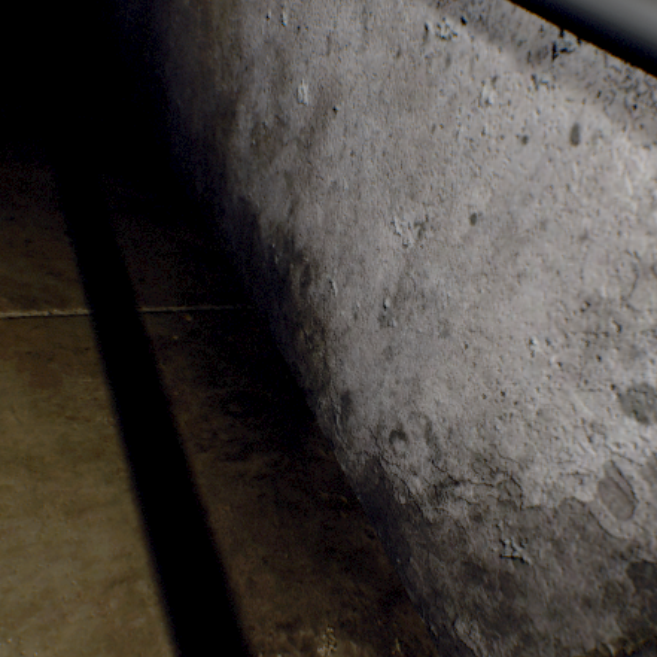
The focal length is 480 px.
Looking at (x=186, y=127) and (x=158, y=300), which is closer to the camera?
(x=158, y=300)

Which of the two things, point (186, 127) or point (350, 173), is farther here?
point (186, 127)

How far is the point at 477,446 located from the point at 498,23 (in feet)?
2.27

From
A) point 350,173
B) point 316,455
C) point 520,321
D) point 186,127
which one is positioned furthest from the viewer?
point 186,127

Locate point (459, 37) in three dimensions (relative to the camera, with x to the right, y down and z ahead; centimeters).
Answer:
(22, -49, 84)

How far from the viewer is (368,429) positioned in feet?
3.74

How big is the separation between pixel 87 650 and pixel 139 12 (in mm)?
2366

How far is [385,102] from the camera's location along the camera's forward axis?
40.1 inches

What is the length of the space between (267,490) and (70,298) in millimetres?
800

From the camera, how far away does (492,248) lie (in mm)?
806

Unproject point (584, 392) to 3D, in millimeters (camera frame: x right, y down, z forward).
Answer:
(375, 96, 675)

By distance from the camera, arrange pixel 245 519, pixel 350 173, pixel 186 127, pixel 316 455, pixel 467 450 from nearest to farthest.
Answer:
pixel 467 450 → pixel 245 519 → pixel 350 173 → pixel 316 455 → pixel 186 127

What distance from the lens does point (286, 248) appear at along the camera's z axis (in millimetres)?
1437

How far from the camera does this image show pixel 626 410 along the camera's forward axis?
63 centimetres

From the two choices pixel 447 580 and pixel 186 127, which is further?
pixel 186 127

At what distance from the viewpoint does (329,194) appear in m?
1.22

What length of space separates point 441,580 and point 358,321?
0.60m

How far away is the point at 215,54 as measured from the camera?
5.52 feet

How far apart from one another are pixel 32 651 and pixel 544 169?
1.13 m

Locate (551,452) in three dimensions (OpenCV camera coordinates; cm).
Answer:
(35, 20, 72)

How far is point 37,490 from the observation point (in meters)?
0.97

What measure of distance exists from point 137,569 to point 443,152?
0.99 m

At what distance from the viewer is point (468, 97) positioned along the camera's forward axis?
0.83 m
